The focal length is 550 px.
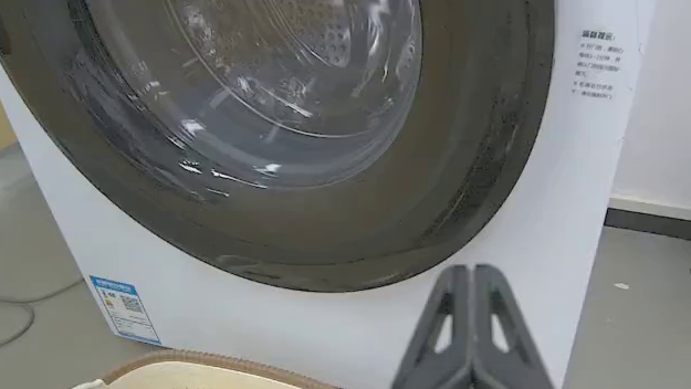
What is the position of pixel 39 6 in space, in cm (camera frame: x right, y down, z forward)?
(-25.1, -15.6, 52.5)

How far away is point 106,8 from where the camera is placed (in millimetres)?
538

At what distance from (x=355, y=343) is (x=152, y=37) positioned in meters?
0.37

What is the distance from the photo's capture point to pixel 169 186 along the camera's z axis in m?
0.57

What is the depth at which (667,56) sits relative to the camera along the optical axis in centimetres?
77.7

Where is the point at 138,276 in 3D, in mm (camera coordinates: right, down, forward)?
(-244, 101, 709)

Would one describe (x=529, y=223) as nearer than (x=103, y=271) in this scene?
Yes

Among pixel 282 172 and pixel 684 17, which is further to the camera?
pixel 684 17

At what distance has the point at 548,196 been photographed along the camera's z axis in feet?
1.40

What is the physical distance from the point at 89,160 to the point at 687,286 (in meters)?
0.85

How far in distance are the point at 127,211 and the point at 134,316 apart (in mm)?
228

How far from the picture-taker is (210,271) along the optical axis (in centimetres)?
64.9

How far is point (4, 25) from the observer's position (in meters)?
0.54

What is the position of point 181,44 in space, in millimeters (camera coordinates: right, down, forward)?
(-146, -136, 553)

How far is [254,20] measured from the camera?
509 mm

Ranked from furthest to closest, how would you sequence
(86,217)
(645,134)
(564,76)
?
1. (645,134)
2. (86,217)
3. (564,76)

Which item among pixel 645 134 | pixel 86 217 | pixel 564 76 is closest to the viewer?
pixel 564 76

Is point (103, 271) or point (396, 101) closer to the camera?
point (396, 101)

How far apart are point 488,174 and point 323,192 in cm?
16.6

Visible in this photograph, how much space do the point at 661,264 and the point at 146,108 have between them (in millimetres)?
808

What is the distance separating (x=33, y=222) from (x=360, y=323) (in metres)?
0.83

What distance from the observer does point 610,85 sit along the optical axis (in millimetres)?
361

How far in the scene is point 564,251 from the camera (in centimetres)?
44.6
